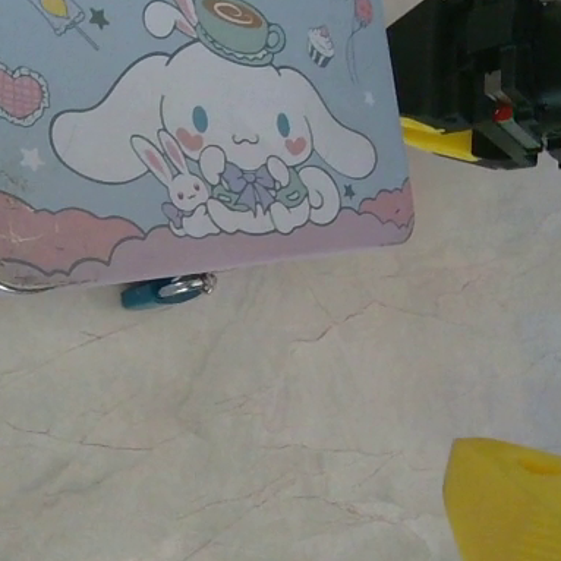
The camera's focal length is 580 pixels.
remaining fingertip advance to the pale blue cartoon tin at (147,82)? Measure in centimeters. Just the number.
10.2
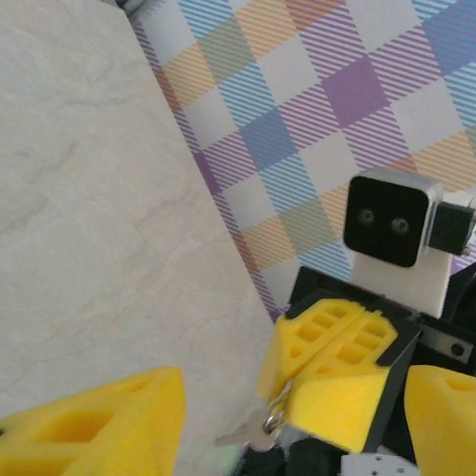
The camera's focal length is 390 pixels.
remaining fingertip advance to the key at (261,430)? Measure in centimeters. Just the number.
2.2
